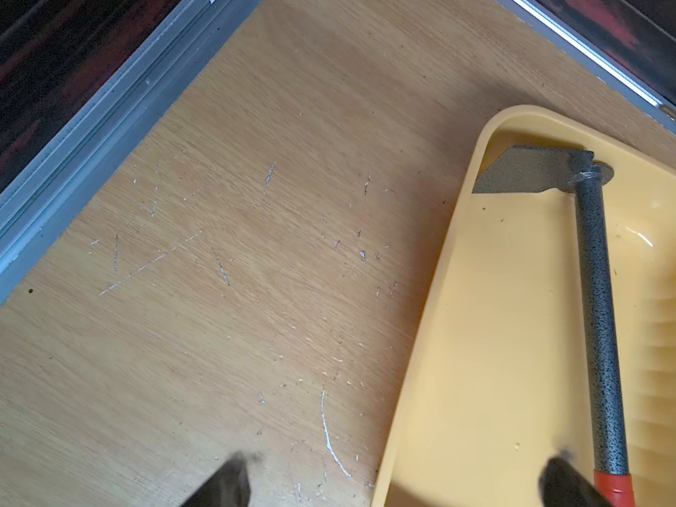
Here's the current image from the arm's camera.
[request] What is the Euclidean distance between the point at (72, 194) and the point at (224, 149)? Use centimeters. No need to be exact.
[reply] roughly 13 cm
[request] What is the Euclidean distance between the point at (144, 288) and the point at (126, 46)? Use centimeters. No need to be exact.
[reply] roughly 23 cm
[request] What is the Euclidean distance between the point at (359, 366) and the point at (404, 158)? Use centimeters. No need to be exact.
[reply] roughly 18 cm
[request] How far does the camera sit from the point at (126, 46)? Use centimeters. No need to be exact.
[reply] roughly 38 cm
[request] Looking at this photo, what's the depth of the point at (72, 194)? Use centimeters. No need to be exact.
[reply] roughly 33 cm
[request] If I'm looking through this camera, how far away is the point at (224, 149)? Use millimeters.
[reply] roughly 322 mm
